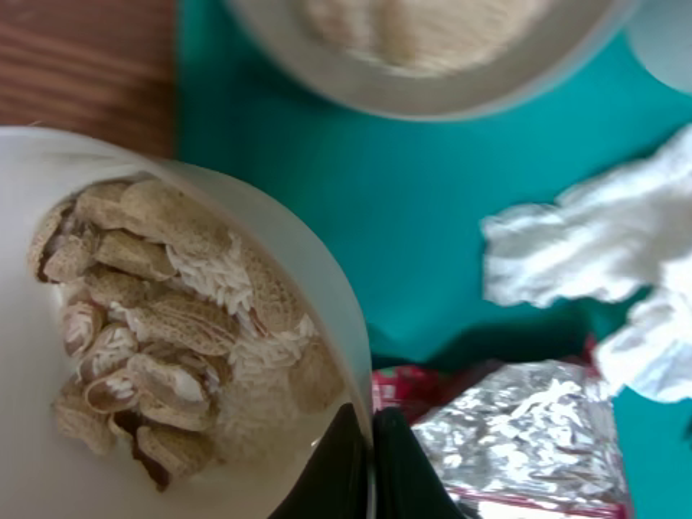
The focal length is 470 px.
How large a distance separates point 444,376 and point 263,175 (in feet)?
0.395

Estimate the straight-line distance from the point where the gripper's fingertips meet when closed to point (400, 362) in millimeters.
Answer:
124

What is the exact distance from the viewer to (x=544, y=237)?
0.177m

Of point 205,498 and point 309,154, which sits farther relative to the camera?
point 309,154

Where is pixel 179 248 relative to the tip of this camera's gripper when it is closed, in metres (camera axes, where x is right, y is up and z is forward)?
(-0.049, 0.037, 0.033)

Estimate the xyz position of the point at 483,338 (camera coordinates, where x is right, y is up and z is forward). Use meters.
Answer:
(0.062, -0.036, 0.209)

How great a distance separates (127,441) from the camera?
147 mm

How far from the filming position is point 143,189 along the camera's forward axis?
12.4cm

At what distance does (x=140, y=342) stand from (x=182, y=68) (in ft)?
0.326

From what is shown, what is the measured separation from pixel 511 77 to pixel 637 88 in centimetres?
6.7

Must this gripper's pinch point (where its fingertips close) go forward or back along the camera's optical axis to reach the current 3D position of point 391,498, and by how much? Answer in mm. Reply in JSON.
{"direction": "back", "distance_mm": 36}

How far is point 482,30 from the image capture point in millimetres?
156

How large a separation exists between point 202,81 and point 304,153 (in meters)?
0.045

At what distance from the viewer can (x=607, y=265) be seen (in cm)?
17.3

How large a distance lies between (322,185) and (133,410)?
0.103m

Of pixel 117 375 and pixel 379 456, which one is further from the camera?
pixel 117 375

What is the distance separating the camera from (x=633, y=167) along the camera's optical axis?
0.550 feet

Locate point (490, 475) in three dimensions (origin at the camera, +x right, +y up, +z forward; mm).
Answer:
(57, -84, 179)

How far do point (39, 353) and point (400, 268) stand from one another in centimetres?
13.0

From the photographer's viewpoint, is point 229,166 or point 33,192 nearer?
point 33,192

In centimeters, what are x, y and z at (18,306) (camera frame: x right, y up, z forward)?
(-9.4, -1.3, 13.8)

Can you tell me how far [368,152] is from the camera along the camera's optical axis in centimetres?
18.2

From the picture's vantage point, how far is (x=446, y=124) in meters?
0.176

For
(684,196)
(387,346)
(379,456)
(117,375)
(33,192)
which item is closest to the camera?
(379,456)

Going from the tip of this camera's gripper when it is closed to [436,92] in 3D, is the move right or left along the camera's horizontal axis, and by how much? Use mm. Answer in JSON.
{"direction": "right", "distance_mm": 24}

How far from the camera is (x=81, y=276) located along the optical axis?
0.445ft

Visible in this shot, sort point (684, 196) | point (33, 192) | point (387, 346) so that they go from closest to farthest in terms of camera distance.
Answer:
point (33, 192), point (684, 196), point (387, 346)
